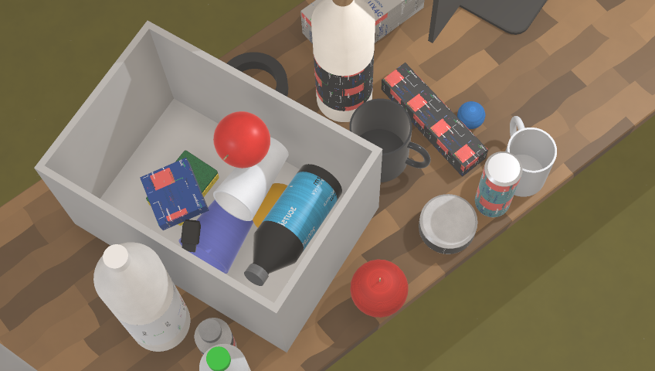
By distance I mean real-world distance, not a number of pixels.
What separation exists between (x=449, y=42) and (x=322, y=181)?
0.400m

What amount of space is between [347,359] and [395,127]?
684 millimetres

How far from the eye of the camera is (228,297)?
4.590 feet

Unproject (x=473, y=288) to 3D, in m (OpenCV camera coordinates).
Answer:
(0.304, 0.214, 2.176)

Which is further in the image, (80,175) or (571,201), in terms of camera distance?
(571,201)

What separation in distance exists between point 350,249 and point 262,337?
182 mm

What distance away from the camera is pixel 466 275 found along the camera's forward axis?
7.176ft

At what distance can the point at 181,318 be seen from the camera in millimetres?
1464

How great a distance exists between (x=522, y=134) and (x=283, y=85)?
1.239ft

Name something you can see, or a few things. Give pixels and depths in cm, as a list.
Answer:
- ball (471, 114): 159.6 cm
- box (174, 194): 149.8 cm

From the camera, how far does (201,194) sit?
1498mm

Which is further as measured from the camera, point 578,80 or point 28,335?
point 578,80

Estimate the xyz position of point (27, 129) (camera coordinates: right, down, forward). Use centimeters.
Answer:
(-66.8, -12.5, 233.4)

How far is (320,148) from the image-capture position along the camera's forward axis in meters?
1.481

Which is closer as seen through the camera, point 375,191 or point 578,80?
point 375,191

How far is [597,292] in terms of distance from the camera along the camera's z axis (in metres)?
2.168

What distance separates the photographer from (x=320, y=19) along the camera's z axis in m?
1.417

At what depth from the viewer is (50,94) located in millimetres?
2365
